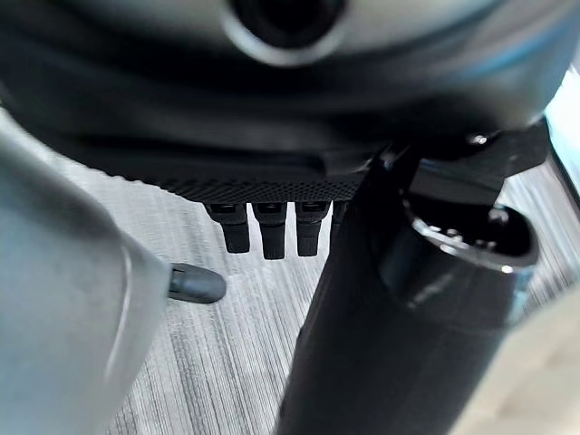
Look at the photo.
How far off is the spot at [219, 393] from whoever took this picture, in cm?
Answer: roughly 51.2 cm
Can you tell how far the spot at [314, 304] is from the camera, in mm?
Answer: roughly 91 mm
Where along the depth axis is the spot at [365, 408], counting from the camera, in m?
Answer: roughly 0.071 m
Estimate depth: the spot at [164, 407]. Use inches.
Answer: roughly 19.2 in
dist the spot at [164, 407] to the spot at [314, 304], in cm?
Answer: roughly 55.2 cm
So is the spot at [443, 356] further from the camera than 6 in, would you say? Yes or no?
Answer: no
